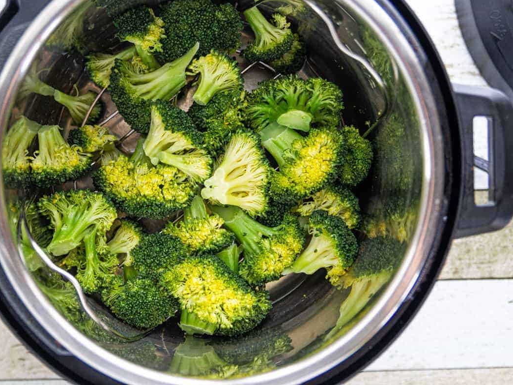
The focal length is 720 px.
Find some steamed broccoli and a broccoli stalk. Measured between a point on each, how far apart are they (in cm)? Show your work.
Steamed broccoli: pixel (214, 296), depth: about 43.3 cm
Broccoli stalk: pixel (263, 244), depth: about 45.2 cm
Gap across the image: about 4.3 cm
Depth gap = 45.2 - 43.3 = 1.9 cm
Straight-line distance = sqrt(gap across the image^2 + depth gap^2) = sqrt(4.3^2 + 1.9^2) = 4.7 cm
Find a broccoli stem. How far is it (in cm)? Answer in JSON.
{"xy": [279, 141], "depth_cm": 45.1}
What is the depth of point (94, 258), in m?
0.452
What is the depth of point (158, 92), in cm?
45.4
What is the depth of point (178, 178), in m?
0.449
